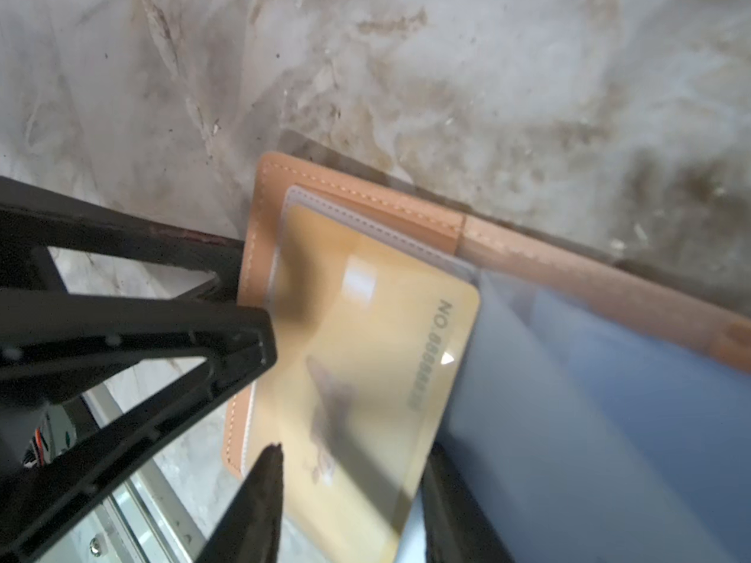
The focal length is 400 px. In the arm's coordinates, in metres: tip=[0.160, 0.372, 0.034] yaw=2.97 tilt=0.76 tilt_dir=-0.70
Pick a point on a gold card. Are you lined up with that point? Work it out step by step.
Gold card: pixel (374, 317)
Going straight down, the gripper lands at: (363, 454)
Offset right in the picture ≈ 0.002 m
Offset up in the picture ≈ 0.034 m
Picture right, in the arm's axes = (cos(yaw), sin(yaw)) = (cos(2.97), sin(2.97)) = (-0.985, 0.171)
Picture up, in the arm's axes = (-sin(yaw), cos(yaw)) = (-0.171, -0.985)
Move = offset right · picture right + offset up · picture up = 0.002 · (-0.985, 0.171) + 0.034 · (-0.171, -0.985) = (-0.008, -0.033) m
Target = tip + move = (0.160, 0.372) + (-0.008, -0.033) = (0.152, 0.339) m
Length of the move = √((-0.008)² + (-0.033)²) = 0.034 m
Lined up (within 0.02 m)? 0.034 ≥ 0.02, so no
